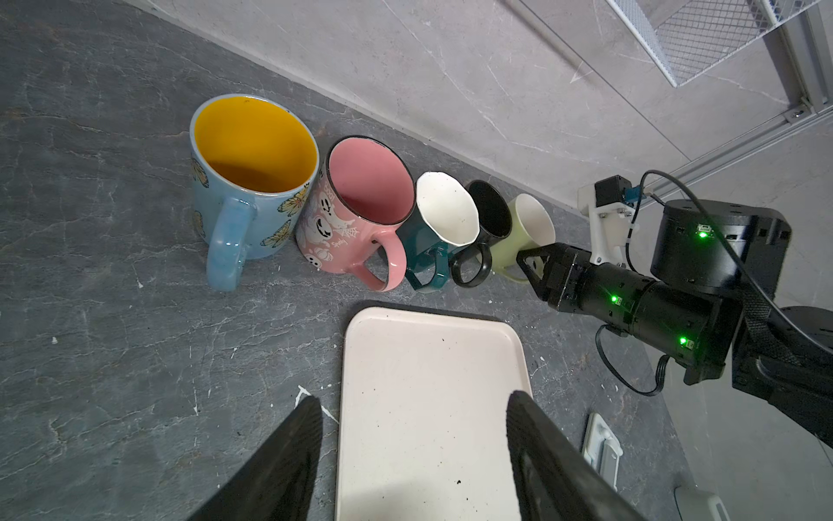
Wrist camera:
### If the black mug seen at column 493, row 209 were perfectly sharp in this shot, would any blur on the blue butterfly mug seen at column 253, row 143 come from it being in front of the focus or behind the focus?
In front of the focus

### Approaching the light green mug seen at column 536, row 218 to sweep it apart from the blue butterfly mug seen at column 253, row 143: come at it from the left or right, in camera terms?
Left

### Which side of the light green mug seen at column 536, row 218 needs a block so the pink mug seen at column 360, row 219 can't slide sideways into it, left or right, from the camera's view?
Left

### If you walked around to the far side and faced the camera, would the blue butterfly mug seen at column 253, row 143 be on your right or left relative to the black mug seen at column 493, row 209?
Right

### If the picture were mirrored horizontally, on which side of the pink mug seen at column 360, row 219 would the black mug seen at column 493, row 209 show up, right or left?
Left

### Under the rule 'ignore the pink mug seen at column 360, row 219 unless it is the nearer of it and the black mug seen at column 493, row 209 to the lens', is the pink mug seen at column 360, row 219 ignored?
No

